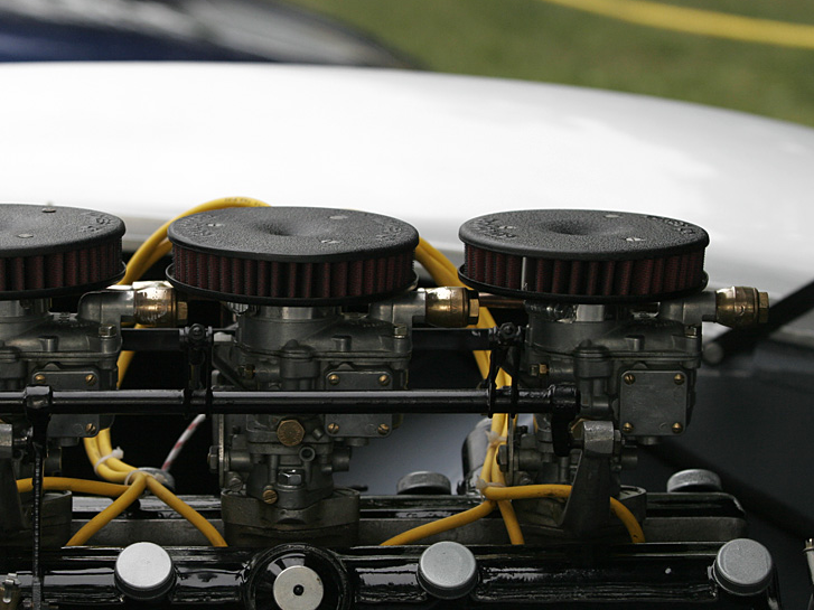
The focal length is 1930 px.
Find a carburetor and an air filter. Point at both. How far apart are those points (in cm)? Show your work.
Carburetor: pixel (303, 343), depth: about 125.1 cm
Air filter: pixel (582, 255), depth: about 120.8 cm
Gap in the image plane: about 18.2 cm
Depth gap = 125.1 - 120.8 = 4.3 cm
Total distance = sqrt(gap in the image plane^2 + depth gap^2) = sqrt(18.2^2 + 4.3^2) = 18.7 cm
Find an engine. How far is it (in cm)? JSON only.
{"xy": [287, 430], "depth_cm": 126.0}
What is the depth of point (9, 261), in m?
1.204
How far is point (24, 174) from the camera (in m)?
1.520
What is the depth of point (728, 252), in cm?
146.7
